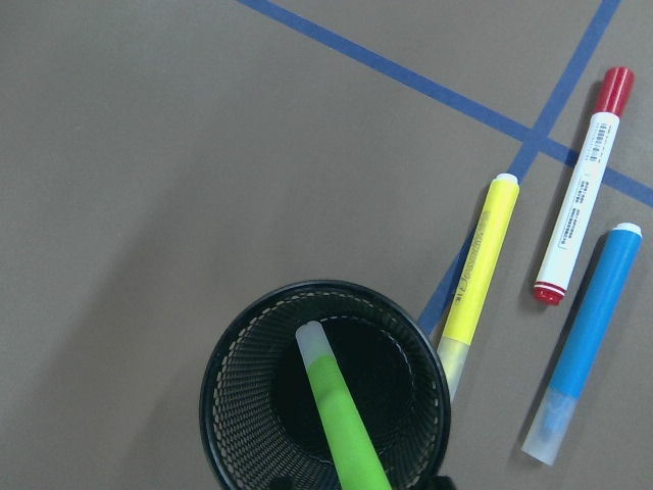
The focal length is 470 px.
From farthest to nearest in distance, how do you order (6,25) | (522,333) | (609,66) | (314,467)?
(6,25), (609,66), (522,333), (314,467)

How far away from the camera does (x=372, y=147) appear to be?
0.289 meters

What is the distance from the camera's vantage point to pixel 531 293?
0.261 metres

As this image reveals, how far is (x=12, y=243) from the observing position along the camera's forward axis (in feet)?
0.981

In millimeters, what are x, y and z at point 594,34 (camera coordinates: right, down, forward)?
(165, -131, 290)

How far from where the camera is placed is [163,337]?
275 mm

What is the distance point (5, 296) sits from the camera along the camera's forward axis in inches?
11.47

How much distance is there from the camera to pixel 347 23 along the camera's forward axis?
1.016ft

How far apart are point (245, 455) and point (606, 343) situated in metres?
0.193

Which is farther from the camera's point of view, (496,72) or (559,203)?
(496,72)

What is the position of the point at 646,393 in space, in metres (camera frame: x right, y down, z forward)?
(0.165, 0.076, 0.243)

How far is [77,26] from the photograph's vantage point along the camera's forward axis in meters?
0.331

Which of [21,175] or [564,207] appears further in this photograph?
[21,175]

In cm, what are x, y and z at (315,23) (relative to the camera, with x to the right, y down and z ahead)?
(-0.7, -14.7, 31.2)

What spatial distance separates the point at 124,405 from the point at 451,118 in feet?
0.835

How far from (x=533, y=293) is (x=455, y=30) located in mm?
171

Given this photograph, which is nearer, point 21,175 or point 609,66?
point 609,66

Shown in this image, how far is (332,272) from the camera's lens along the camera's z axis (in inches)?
10.78

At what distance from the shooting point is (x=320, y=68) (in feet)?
0.998

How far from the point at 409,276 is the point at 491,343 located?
0.057m

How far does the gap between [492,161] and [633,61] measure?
0.351 feet

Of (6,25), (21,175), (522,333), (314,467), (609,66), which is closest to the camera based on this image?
(314,467)

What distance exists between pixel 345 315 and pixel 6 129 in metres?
0.263
